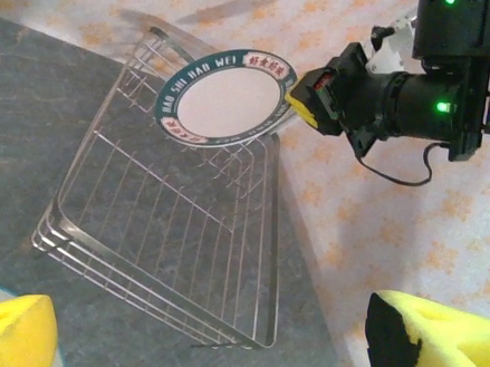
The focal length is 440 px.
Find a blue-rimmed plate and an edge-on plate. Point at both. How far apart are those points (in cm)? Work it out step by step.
Blue-rimmed plate: pixel (223, 100), depth ≈ 56.9 cm
Edge-on plate: pixel (250, 59), depth ≈ 56.0 cm
Difference in the image plane ≈ 6.2 cm
Depth difference = 56.9 - 56.0 = 0.9 cm
Distance = √(difference in the image plane² + depth difference²) = √(6.2² + 0.9²) = 6.3 cm
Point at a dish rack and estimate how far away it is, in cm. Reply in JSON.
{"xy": [166, 223], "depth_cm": 65.2}
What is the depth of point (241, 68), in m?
0.563
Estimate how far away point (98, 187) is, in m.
0.598
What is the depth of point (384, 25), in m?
0.851
